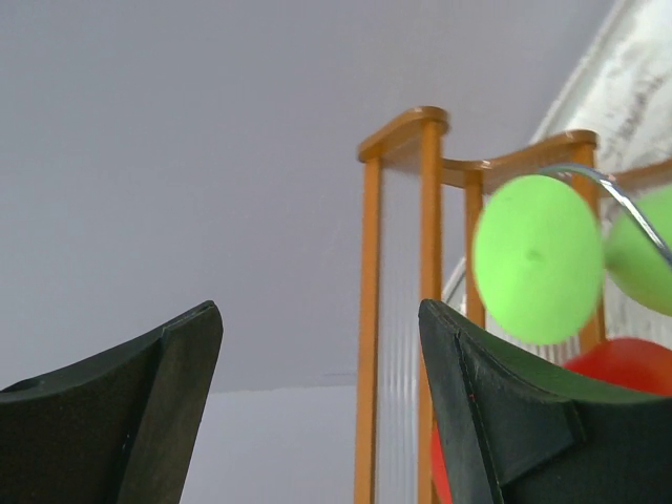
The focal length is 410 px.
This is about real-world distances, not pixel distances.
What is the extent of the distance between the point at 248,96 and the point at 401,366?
1.032ft

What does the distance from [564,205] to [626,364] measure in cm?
14.4

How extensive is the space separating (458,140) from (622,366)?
0.383 meters

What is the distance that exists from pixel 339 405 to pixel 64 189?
1.751 feet

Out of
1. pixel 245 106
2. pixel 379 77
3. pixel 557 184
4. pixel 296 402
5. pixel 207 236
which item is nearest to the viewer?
pixel 557 184

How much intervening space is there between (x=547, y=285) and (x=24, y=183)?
0.474m

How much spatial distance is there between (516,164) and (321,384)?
0.521 m

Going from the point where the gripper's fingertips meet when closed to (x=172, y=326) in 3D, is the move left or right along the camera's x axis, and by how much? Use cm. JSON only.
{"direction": "left", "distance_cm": 3.9}

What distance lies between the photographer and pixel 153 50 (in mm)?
382

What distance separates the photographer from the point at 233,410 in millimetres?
648

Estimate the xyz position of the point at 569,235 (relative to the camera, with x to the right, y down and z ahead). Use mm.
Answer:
(92, -9, 163)

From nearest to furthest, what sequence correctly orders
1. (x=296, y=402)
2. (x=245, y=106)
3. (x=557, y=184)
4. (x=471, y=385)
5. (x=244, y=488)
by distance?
(x=471, y=385)
(x=557, y=184)
(x=245, y=106)
(x=244, y=488)
(x=296, y=402)

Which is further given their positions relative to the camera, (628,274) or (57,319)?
(57,319)

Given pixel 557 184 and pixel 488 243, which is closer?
pixel 557 184

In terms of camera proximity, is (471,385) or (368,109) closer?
(471,385)

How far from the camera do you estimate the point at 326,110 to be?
47.2cm

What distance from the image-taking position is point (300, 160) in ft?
1.626

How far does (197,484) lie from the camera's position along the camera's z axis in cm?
53.4

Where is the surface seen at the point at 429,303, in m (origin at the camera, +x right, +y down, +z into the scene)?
(0.030, 0.016, 0.138)

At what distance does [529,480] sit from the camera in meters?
0.069

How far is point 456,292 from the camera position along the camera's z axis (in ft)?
2.034

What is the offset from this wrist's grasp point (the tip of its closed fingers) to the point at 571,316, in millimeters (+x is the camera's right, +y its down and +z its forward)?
(101, 5, 17)

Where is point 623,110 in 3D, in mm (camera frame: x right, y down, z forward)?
(333, -173, 479)

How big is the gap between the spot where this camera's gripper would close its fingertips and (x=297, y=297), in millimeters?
473

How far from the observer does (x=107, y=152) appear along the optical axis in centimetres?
41.7

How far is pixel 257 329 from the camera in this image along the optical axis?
2.053 ft

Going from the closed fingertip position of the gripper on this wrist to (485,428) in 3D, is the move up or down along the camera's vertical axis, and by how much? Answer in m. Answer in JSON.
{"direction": "down", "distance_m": 0.018}
